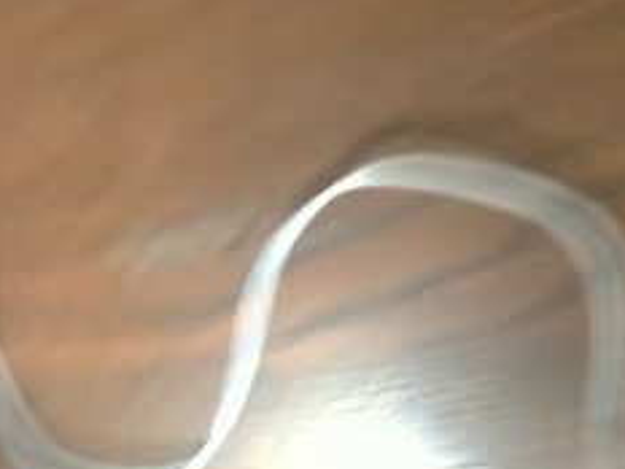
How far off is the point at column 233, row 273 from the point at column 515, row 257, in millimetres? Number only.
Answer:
95
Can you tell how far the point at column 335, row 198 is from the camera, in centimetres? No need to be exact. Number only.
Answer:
28
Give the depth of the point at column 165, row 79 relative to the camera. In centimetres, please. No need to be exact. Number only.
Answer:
29
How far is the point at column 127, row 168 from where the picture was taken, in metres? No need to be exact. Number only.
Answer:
0.30
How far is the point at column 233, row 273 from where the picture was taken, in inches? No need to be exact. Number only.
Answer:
12
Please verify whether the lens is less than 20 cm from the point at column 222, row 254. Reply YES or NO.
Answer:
NO
